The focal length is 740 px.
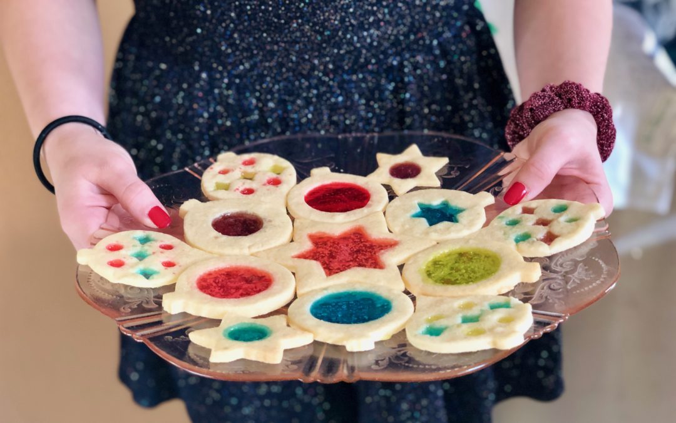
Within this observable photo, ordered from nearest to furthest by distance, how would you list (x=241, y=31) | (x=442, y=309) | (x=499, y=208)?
(x=442, y=309), (x=499, y=208), (x=241, y=31)

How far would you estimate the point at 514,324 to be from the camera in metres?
0.52

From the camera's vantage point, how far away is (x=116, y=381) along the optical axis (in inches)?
54.6

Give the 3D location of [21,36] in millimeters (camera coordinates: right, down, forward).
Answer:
(-364, -201, 846)

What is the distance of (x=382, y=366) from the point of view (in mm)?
495

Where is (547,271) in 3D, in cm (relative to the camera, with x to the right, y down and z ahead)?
(17, 5, 59)

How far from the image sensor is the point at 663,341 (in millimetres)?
1663

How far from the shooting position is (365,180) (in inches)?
29.4

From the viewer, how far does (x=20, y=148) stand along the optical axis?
1.30m

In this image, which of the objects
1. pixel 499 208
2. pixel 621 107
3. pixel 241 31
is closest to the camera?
pixel 499 208

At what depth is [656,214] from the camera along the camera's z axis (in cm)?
185

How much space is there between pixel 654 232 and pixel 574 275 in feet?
4.76

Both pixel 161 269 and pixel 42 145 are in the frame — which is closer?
pixel 161 269

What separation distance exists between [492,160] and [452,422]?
34 centimetres

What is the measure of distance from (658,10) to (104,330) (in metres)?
1.36

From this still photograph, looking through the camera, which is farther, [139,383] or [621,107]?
[621,107]

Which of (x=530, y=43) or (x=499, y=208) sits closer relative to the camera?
(x=499, y=208)

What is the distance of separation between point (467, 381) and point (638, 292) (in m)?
1.09

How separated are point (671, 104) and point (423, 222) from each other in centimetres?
118

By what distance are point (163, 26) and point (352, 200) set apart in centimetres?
33

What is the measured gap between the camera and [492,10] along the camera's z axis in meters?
1.54

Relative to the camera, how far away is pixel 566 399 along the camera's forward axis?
5.05 ft

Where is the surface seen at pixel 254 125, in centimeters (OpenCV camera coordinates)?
(-10, -10, 87)
